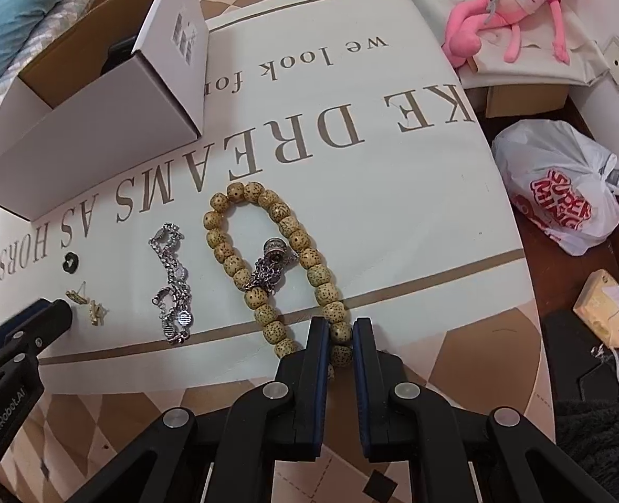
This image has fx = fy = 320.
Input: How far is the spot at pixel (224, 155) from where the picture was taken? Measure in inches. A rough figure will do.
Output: Approx. 7 in
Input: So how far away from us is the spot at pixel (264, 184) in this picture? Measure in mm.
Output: Approx. 157 mm
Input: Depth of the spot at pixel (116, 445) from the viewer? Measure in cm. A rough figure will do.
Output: Approx. 13 cm
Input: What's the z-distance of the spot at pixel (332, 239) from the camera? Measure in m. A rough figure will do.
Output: Approx. 0.14 m
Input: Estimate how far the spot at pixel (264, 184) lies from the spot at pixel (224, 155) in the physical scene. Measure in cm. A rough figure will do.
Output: Approx. 3 cm
